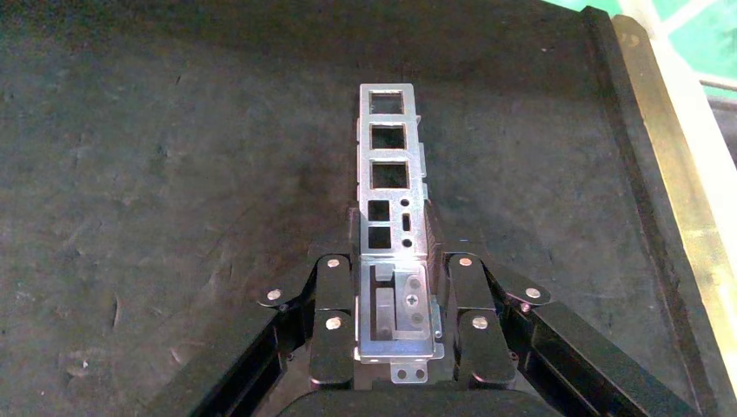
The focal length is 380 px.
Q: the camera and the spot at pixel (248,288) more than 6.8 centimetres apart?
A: yep
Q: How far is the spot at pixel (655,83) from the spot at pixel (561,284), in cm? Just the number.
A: 20.6
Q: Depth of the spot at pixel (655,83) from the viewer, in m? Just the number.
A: 0.297
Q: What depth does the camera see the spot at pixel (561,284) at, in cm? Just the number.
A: 20.9
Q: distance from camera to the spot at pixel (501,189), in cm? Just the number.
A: 22.2
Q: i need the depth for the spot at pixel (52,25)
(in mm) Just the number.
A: 173
